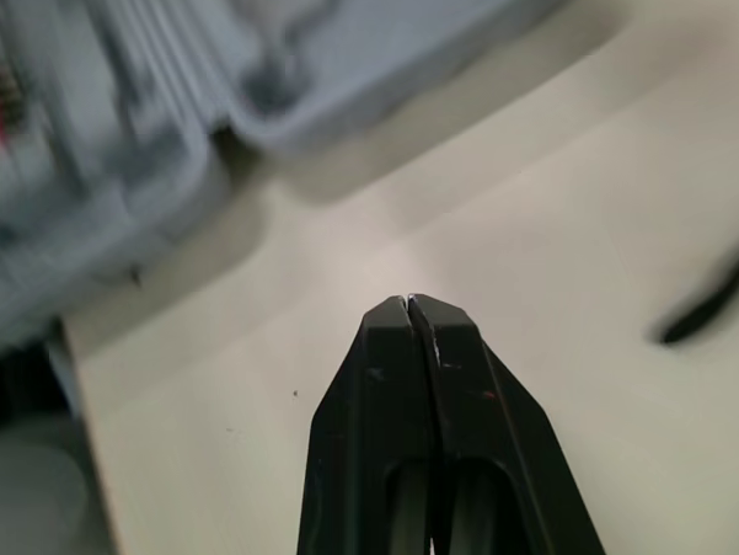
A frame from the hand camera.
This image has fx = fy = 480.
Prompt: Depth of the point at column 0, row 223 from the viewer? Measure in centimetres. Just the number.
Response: 16.2

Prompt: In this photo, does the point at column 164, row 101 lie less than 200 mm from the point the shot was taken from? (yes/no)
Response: yes

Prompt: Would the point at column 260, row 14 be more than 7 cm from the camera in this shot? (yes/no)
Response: yes

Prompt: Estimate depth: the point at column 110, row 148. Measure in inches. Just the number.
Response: 6.3

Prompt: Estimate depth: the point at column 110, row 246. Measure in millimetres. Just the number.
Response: 137

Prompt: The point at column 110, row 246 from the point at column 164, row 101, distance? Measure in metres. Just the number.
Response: 0.051

